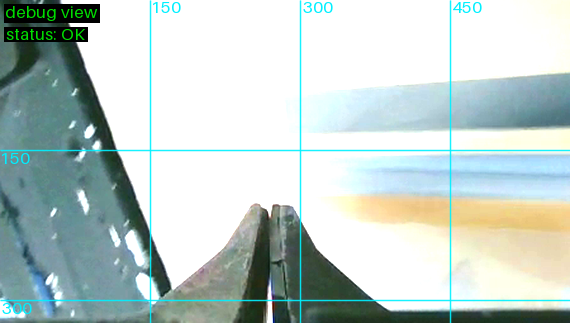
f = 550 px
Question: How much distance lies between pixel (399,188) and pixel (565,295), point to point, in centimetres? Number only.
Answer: 5.0

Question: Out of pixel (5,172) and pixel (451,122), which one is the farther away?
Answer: pixel (5,172)

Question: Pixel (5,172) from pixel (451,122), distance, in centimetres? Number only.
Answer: 19.1

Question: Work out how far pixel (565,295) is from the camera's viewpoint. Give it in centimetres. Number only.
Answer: 14.0

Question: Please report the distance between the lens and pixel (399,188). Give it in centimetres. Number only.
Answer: 15.2

